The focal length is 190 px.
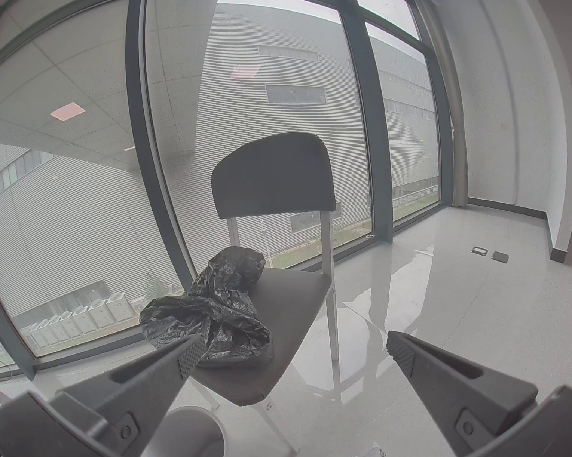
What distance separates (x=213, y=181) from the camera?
58.4cm

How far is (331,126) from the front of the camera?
4.034ft

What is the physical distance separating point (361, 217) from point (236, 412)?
146.8 cm

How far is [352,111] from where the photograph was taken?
1281 millimetres

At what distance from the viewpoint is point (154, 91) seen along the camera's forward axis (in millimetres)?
742

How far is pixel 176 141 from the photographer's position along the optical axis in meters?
0.858

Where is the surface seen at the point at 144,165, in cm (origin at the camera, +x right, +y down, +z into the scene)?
(-59.0, -26.9, 69.3)

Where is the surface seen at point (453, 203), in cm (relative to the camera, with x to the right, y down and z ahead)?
(208.7, -34.6, 193.9)

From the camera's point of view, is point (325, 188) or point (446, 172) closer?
point (325, 188)

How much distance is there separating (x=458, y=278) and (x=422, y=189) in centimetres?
128.8

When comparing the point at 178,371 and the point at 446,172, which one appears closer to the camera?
the point at 178,371

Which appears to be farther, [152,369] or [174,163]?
[174,163]

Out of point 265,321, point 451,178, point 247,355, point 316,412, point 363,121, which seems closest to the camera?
point 247,355

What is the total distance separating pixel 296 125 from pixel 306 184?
0.869 m

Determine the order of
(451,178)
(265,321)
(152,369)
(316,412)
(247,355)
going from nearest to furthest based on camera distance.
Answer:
(152,369) → (247,355) → (265,321) → (316,412) → (451,178)

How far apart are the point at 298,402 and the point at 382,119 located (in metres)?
1.691

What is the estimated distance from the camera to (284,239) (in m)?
1.235

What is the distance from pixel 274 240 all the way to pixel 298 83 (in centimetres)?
101.0

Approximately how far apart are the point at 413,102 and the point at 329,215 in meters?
2.037

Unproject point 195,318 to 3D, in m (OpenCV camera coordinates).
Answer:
(-0.193, 0.187, 0.364)

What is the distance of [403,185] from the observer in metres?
1.637

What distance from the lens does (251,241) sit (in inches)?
44.91

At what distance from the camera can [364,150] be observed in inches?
54.89
